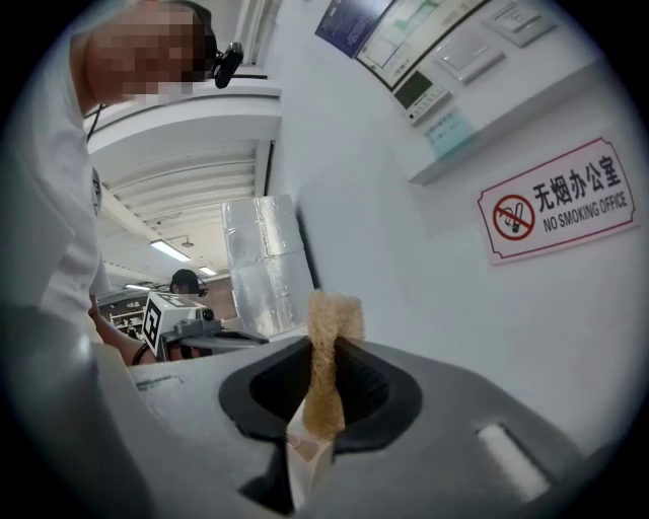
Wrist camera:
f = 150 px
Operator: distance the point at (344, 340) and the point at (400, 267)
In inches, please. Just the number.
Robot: 11.5
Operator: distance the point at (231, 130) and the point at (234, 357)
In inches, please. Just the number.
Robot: 55.3
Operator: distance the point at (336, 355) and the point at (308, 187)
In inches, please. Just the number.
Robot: 28.1
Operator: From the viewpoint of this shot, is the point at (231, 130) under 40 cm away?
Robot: No.
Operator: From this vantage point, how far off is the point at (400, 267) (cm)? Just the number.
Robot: 33.7
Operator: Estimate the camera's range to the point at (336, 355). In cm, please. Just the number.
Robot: 9.4
